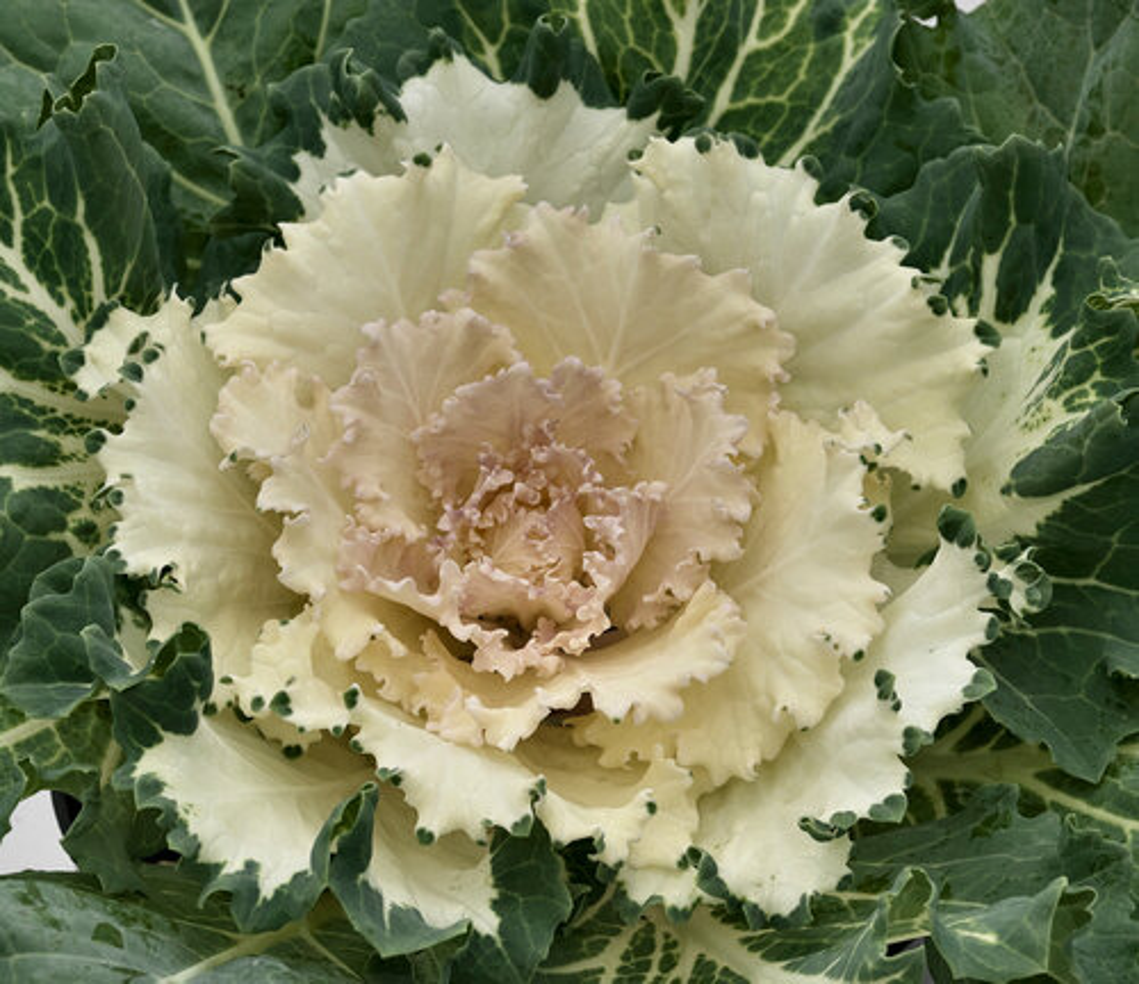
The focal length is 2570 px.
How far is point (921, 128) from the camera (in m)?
0.620
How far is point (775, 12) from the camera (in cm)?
63.3
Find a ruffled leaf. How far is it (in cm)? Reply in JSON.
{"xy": [192, 502], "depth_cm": 55.8}
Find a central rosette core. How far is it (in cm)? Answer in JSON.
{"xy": [531, 497], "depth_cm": 57.8}
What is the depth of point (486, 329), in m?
0.570
